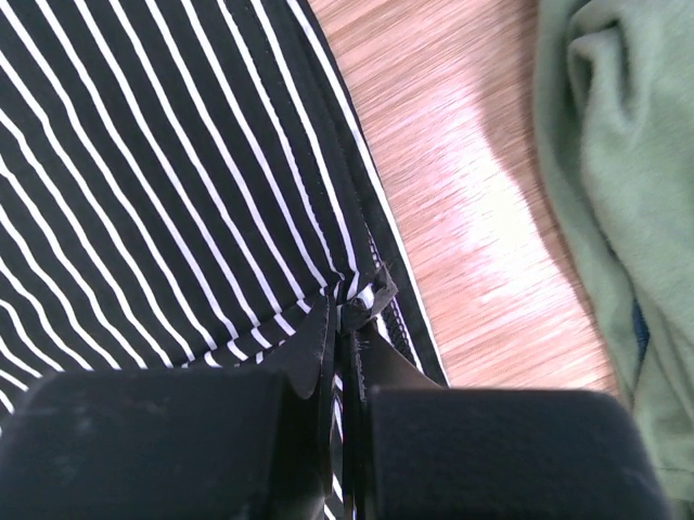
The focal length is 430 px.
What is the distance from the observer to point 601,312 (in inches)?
5.82

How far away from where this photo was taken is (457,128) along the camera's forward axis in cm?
13.9

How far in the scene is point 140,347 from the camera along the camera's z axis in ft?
0.534

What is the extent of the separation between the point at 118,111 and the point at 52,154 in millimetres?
29

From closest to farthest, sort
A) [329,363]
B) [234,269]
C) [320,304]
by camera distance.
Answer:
[329,363], [320,304], [234,269]

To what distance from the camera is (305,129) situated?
139 mm

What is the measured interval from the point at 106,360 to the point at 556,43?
186 millimetres

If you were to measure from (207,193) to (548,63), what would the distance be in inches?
4.48

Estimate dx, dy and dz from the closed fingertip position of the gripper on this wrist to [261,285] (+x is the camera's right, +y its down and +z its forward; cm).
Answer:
(-3.0, -0.8, 0.9)

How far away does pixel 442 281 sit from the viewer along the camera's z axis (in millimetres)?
154

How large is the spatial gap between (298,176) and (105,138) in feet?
0.216

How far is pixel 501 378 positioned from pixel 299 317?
3.23 inches

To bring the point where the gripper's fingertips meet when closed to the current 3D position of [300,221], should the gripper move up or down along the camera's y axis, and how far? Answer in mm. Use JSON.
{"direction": "up", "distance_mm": 31}

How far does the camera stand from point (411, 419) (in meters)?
0.032

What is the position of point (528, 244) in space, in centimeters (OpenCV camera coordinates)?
(6.4, -0.5, 15.0)

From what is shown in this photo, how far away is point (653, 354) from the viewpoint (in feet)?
0.471

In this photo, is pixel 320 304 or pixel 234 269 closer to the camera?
pixel 320 304

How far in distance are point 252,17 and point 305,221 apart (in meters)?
0.066

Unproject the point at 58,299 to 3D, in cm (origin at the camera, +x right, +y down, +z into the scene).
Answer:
(-10.9, 1.5, 15.7)

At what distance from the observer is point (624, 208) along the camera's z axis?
0.107 m

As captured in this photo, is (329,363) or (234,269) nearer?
(329,363)

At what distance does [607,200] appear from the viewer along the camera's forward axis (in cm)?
10.7

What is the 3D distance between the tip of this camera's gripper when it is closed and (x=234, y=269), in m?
0.043

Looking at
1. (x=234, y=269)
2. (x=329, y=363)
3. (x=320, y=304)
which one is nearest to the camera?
(x=329, y=363)

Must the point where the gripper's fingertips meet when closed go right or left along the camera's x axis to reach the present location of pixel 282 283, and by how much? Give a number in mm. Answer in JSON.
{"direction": "left", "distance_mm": 22}

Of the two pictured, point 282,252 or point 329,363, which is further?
point 282,252

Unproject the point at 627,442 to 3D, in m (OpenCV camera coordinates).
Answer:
(0.021, 0.014, 0.031)
